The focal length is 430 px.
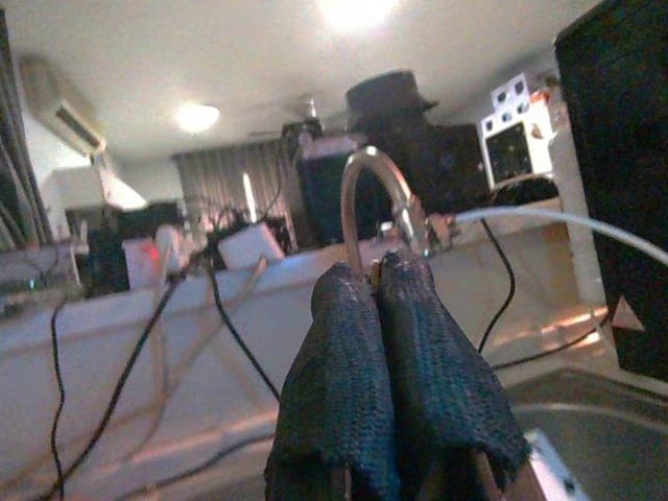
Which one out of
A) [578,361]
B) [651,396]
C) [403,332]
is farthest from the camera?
[578,361]

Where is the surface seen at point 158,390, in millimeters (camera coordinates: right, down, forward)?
(-212, 167, 497)

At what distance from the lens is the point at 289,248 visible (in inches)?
21.93

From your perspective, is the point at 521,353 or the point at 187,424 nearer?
the point at 187,424

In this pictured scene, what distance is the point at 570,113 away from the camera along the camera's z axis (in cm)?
50.1

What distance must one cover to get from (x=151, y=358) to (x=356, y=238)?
0.915 feet

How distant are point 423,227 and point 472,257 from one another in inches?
11.83

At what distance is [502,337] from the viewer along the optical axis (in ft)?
2.10

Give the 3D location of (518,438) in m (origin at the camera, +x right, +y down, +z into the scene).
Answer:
(0.025, 0.026, 0.057)

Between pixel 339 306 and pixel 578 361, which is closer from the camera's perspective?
pixel 339 306

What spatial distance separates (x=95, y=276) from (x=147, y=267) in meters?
0.06

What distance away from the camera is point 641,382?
0.49 metres

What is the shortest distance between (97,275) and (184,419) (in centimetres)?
20.3

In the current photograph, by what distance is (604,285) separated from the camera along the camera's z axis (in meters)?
0.53

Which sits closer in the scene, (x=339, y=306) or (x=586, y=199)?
(x=339, y=306)

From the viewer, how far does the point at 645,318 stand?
49.0cm

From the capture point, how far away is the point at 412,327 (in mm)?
70

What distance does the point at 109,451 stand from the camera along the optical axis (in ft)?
1.58

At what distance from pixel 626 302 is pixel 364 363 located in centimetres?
56.6

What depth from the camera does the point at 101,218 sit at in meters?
0.51

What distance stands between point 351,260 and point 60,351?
0.34 metres

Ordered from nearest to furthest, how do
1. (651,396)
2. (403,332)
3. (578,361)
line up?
(403,332) < (651,396) < (578,361)

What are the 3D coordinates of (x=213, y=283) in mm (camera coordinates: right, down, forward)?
(-147, 40, 500)
